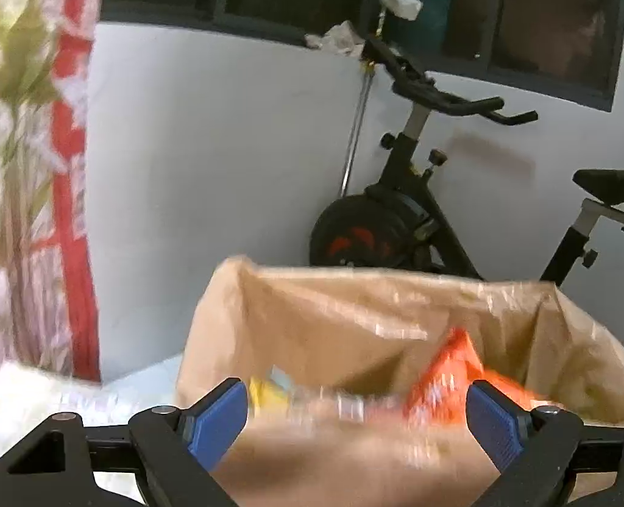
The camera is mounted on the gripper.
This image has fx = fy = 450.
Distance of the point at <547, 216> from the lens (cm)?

129.2 cm

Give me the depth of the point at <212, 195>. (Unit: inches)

51.6 in

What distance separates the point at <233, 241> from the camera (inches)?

56.0 in

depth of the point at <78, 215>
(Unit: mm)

714 mm

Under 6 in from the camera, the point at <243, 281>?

no

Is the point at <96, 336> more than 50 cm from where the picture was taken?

yes

